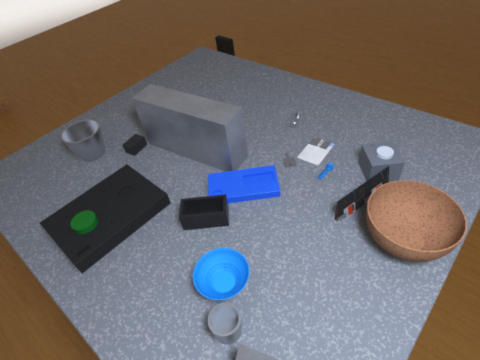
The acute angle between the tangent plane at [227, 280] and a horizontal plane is 0°.
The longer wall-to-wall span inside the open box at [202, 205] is 7.9 centimeters.
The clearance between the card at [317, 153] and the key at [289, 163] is 0.9 centimeters.
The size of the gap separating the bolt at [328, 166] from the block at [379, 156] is 5.6 centimeters.
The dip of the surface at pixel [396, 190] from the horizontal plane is 80°.
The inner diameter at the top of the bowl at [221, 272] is 9.1 centimeters.
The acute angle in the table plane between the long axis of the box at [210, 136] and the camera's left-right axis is 32°.
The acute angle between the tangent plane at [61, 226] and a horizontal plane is 0°.
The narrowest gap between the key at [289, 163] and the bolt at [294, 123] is 9.6 centimeters.
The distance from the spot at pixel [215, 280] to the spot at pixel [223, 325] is 8.1 centimeters.
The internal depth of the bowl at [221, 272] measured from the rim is 3.2 centimeters.
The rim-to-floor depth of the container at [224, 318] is 4.0 centimeters.
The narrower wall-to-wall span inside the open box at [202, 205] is 3.6 centimeters.
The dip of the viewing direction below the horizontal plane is 45°.
